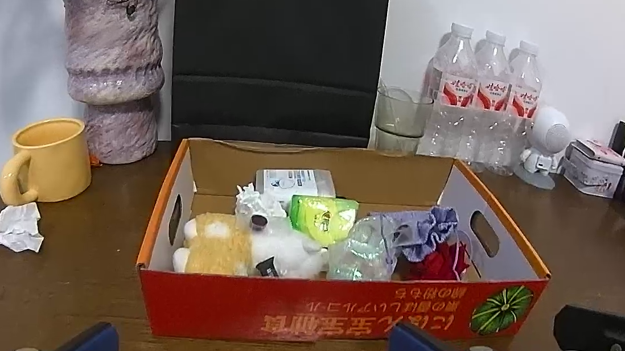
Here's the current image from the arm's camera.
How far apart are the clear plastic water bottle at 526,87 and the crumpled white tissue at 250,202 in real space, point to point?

48.8 centimetres

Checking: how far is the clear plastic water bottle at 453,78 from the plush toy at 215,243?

Around 43.8 centimetres.

